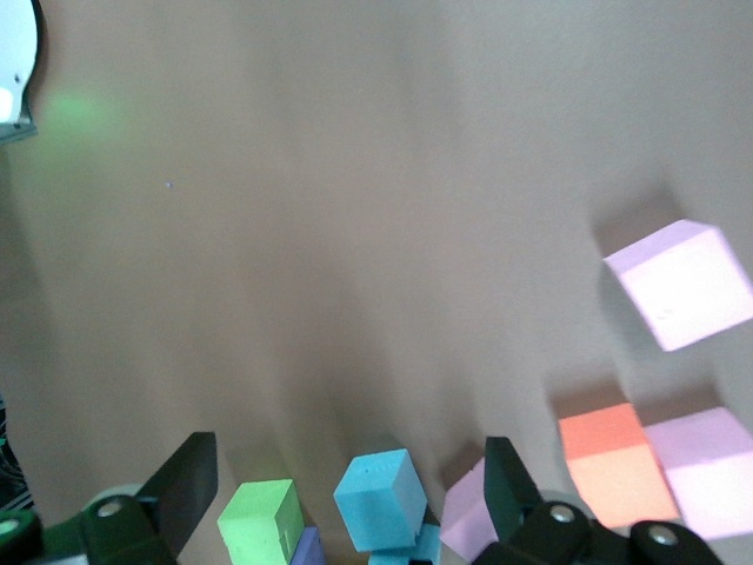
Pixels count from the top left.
- Find the offset of the blue block at (380, 497) from the fingertip point, expressed in the gripper frame. Report lengths in centimeters.
- right 1.0 centimetres / down 14.0 centimetres / forward 22.1 centimetres
- how far forward along the gripper's pointing direction is the purple block at (704, 447) relative to the finger tips
Report lengths in centimeters.
- 15.7 centimetres
- How much space is there between your fingertips and the green block at (260, 523)? Report lengths in centimeters.
- 33.5 centimetres
- Estimate the left/right move needed to align the gripper with the purple block at (704, 447). Report lengths in centimeters.
- right 24.4 centimetres
